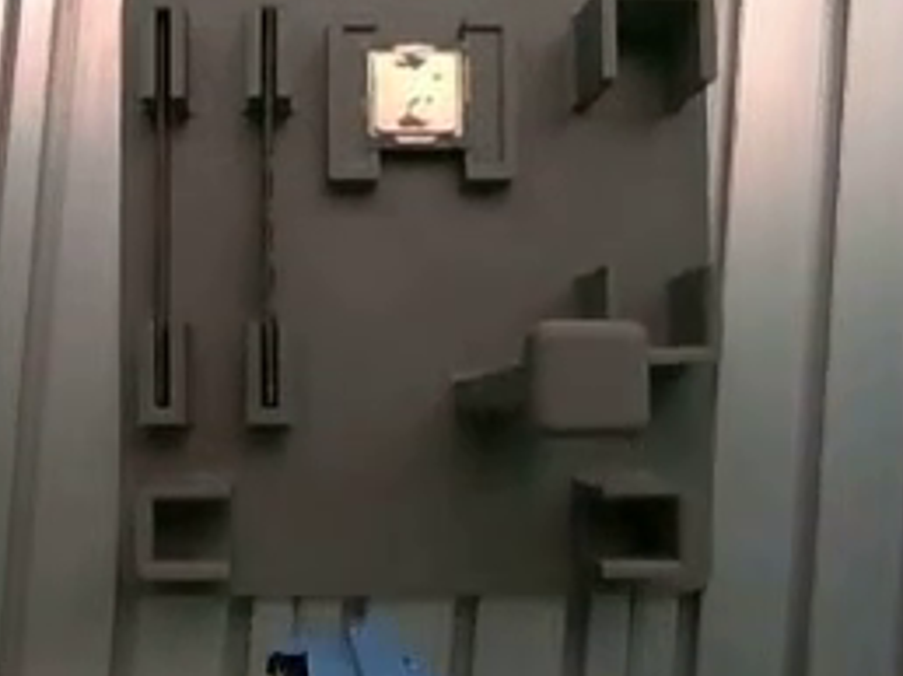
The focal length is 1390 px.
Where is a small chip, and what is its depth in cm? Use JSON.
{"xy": [414, 82], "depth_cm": 47.9}
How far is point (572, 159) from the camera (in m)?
0.490
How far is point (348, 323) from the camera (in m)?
0.485
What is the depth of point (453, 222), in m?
0.488
